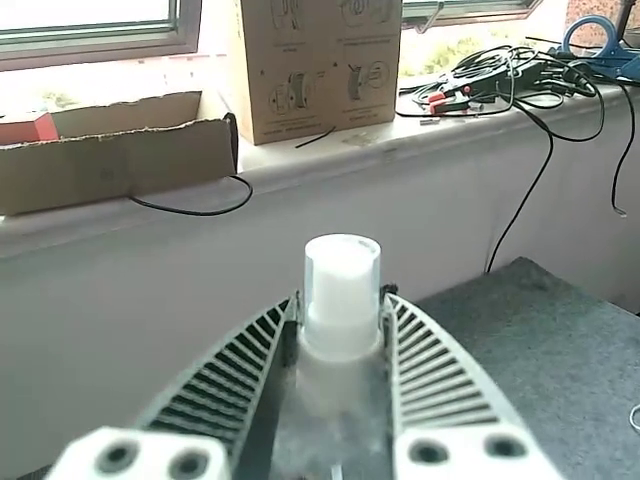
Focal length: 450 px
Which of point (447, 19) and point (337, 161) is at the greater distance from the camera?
point (447, 19)
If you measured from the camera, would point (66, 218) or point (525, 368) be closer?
point (66, 218)
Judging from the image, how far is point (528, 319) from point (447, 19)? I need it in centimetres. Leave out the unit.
84.8
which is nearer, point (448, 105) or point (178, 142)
point (178, 142)
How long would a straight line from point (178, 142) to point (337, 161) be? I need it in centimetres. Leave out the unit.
17.1
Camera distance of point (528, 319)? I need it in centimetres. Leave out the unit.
61.9
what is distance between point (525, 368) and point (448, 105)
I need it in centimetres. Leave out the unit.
33.2
